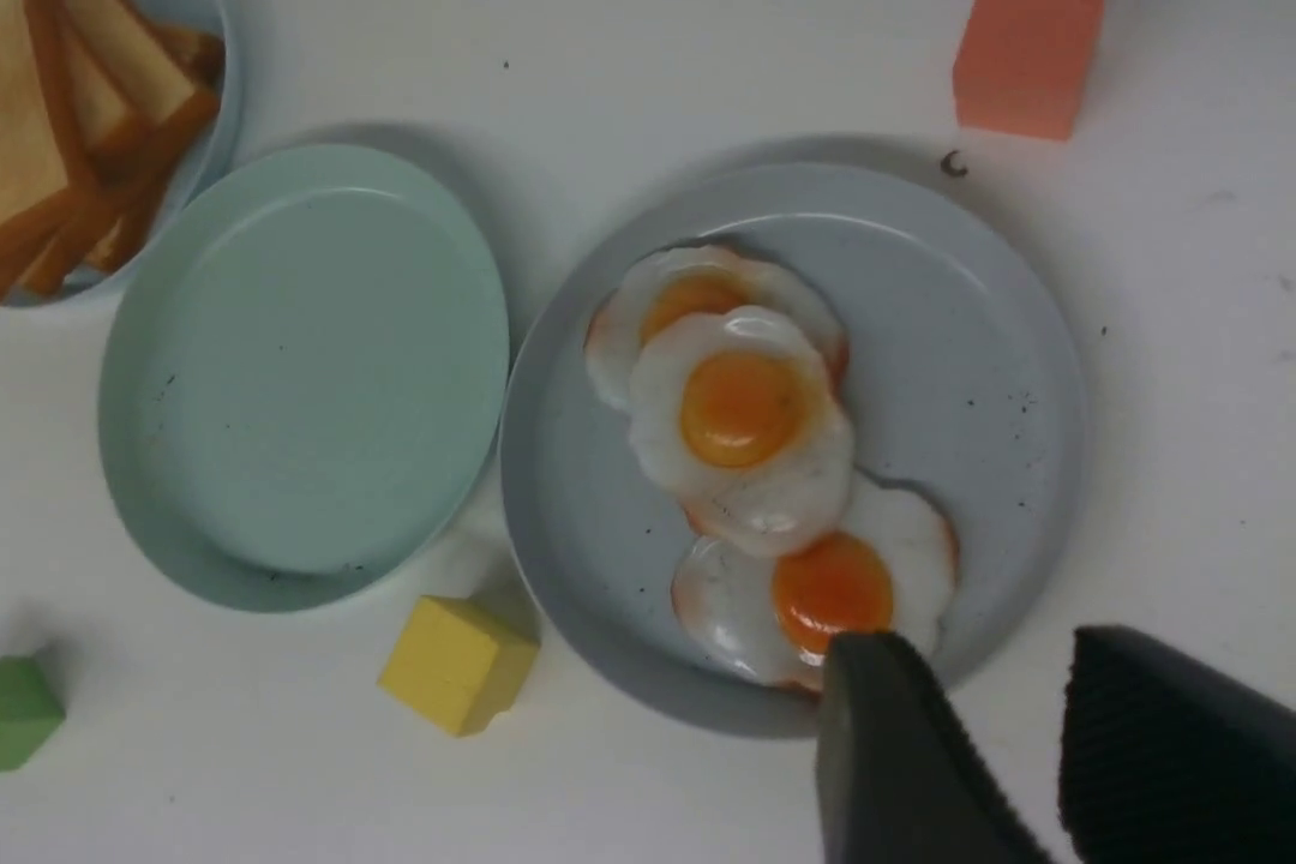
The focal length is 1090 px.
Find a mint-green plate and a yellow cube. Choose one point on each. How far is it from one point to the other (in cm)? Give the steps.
Mint-green plate: at (306, 358), depth ≈ 44.2 cm
Yellow cube: at (456, 670), depth ≈ 35.7 cm
Gap in the image plane ≈ 12.9 cm
Depth gap = 44.2 − 35.7 = 8.5 cm
Total distance = √(gap in the image plane² + depth gap²) = √(12.9² + 8.5²) = 15.4 cm
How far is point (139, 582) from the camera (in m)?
0.457
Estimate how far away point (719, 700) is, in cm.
34.8
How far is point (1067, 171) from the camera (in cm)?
34.7
